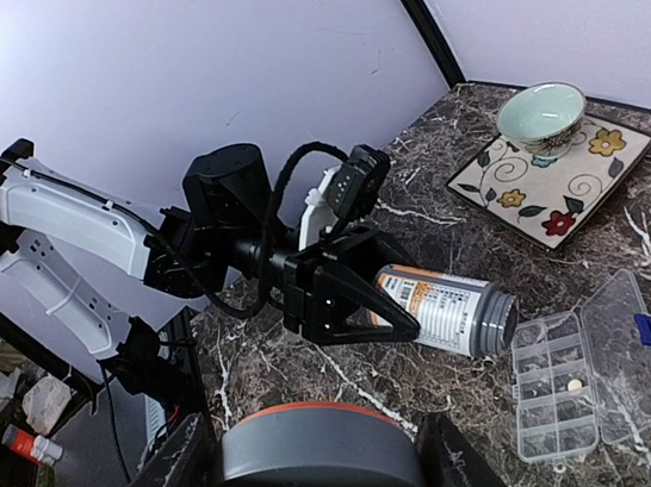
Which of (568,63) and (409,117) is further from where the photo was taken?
(409,117)

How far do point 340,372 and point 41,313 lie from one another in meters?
0.592

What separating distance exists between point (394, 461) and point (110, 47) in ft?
2.246

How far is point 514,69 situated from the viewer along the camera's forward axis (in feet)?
2.072

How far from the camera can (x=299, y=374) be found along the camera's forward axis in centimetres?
48.1

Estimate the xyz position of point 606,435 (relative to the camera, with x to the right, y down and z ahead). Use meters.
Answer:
(0.217, 0.150, 0.241)

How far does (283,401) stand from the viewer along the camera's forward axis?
46.4 cm

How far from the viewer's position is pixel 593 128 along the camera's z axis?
0.436m

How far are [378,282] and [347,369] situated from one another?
0.627ft

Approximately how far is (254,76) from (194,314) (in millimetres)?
443

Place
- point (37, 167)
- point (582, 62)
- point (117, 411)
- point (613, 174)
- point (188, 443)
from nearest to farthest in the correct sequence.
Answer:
point (188, 443) → point (37, 167) → point (613, 174) → point (582, 62) → point (117, 411)

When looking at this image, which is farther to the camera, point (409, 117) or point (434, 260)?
point (409, 117)

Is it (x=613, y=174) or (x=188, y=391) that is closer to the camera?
(x=613, y=174)

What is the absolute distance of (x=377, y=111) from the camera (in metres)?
0.763

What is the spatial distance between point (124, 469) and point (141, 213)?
435 mm

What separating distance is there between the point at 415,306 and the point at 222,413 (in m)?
0.357

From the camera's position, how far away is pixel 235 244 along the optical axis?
36.4cm

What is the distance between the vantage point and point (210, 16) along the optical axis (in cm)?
58.1

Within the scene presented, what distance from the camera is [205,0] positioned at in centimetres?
56.8

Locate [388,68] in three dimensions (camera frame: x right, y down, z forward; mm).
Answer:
(123, -339, 738)

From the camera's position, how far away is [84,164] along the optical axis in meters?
0.588

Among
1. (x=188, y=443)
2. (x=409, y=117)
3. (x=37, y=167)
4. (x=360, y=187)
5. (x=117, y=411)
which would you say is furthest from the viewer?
(x=409, y=117)

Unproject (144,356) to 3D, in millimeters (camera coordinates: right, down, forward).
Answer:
(-242, 155, 500)
